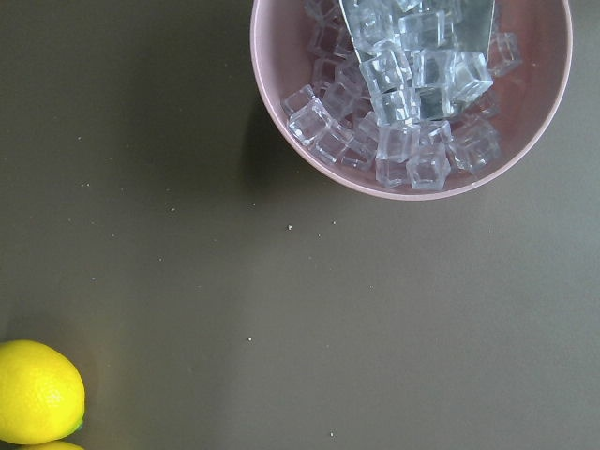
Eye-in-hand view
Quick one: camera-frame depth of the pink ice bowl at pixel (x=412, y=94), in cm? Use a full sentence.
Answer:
Relative to the camera, the pink ice bowl at pixel (x=412, y=94) sits at a depth of 28.0 cm.
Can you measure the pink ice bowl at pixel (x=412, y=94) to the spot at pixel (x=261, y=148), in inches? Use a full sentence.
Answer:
The direct distance between the pink ice bowl at pixel (x=412, y=94) and the spot at pixel (x=261, y=148) works out to 5.3 in.
